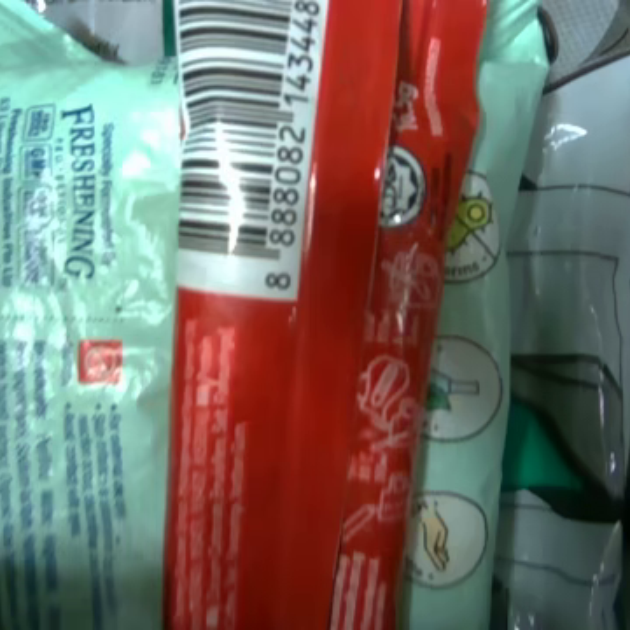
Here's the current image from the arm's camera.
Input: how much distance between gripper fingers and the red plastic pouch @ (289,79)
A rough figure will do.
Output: 7 cm.
